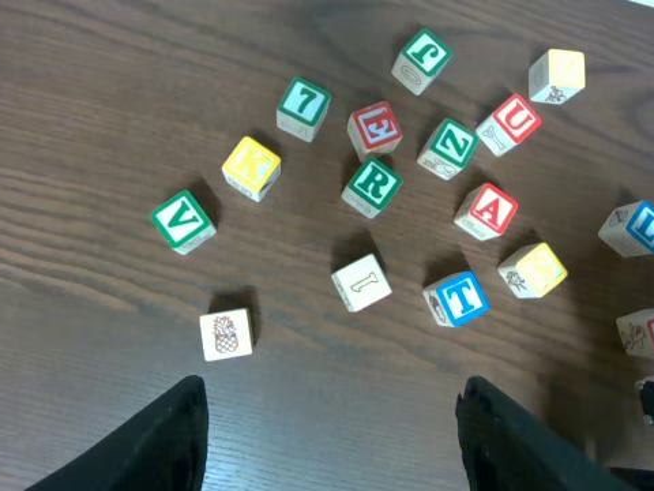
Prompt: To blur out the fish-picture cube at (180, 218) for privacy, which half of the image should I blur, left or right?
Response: Left

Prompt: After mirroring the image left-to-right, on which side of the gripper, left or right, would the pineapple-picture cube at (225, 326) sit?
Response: Right

